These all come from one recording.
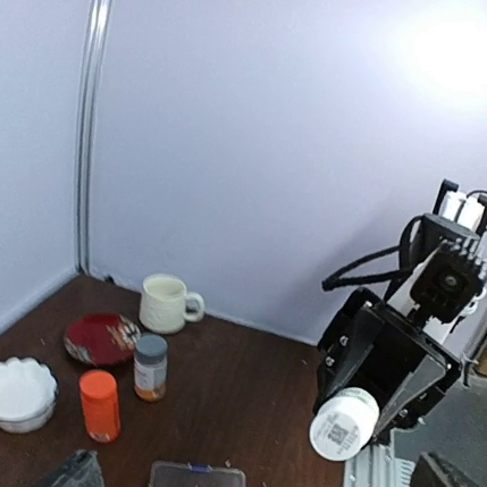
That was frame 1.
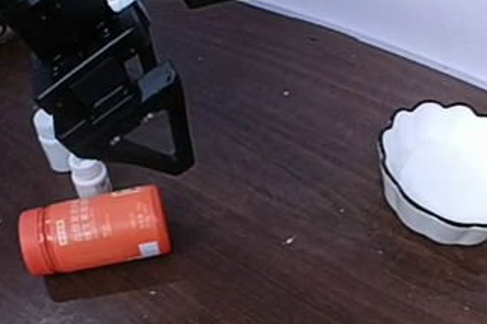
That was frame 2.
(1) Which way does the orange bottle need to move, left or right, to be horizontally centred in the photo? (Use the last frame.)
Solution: Right
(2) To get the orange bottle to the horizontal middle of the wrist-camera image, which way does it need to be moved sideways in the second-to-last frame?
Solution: Right
